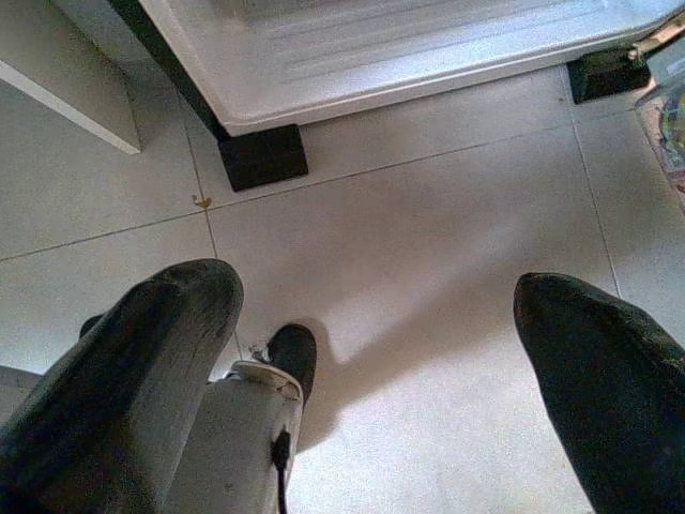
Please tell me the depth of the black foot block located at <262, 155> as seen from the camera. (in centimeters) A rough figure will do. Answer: I'd say 62 centimeters.
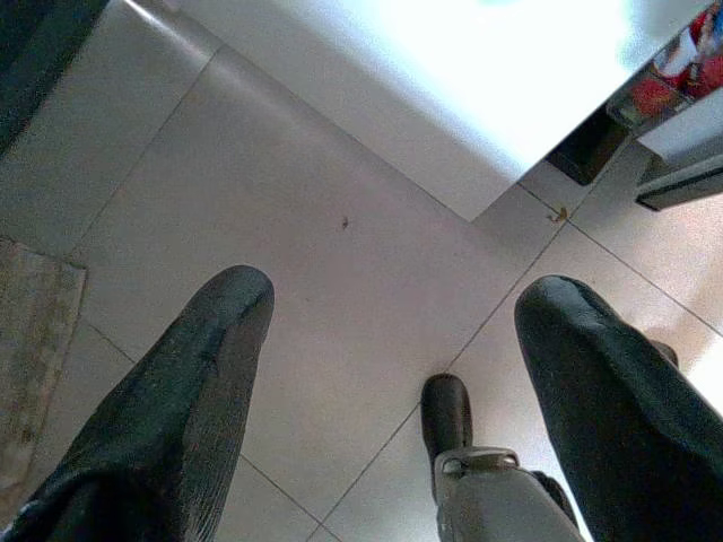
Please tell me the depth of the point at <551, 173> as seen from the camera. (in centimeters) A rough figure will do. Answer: I'd say 66 centimeters.
